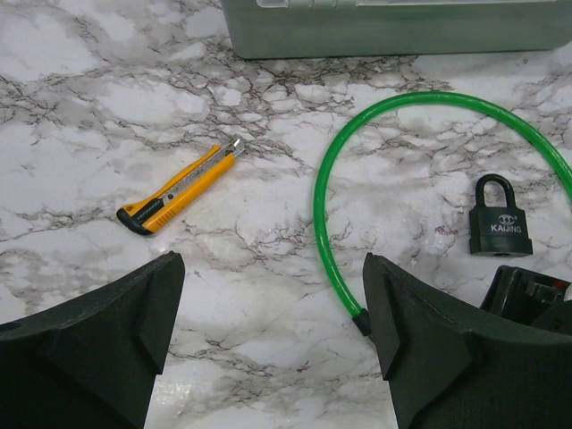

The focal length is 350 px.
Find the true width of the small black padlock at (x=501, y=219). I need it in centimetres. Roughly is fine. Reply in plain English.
Roughly 5 cm.

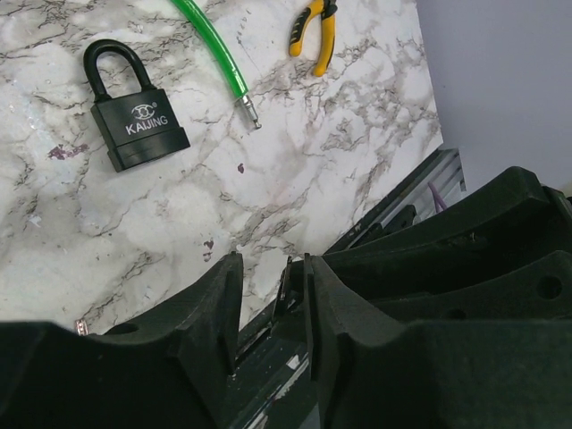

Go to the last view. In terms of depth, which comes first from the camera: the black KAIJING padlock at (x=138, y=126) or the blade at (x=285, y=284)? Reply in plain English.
That would be the blade.

